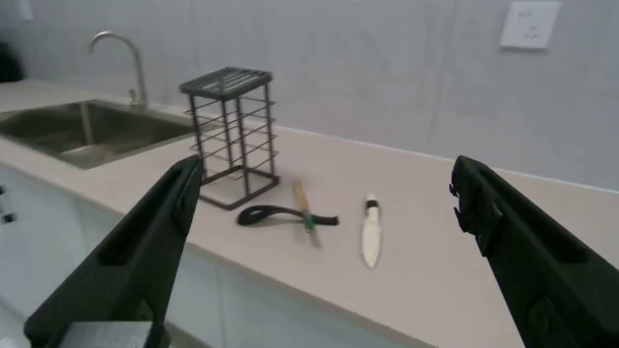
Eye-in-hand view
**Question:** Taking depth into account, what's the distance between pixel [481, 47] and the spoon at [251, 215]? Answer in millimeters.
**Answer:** About 599 mm

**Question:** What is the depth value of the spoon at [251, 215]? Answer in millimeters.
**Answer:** About 505 mm

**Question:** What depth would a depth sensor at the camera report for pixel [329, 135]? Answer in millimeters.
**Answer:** About 942 mm

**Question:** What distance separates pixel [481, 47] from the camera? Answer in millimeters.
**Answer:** About 709 mm

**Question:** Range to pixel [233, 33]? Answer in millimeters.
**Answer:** About 999 mm

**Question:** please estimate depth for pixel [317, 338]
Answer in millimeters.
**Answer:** About 441 mm

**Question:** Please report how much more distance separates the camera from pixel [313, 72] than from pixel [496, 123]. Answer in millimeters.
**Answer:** About 144 mm

